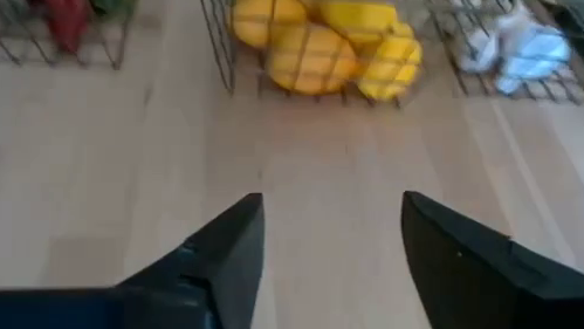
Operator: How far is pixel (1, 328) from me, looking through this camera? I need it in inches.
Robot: about 1.5 in
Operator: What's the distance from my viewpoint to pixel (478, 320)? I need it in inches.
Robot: about 2.7 in
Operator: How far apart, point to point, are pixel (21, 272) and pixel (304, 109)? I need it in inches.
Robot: about 8.9 in
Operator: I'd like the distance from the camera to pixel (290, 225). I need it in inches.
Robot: about 10.5 in
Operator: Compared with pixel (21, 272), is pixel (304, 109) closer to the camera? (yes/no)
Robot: no
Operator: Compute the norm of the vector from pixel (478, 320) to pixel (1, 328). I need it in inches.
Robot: about 2.8 in
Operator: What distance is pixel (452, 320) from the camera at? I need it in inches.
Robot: about 3.1 in
